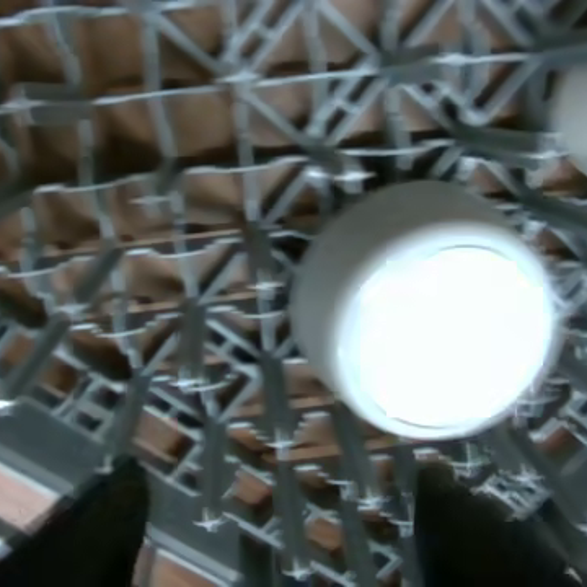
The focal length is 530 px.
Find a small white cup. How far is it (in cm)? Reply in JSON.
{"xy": [424, 308], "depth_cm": 20.8}
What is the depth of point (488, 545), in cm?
6.3
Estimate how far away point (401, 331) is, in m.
0.21
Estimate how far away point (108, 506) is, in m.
0.07
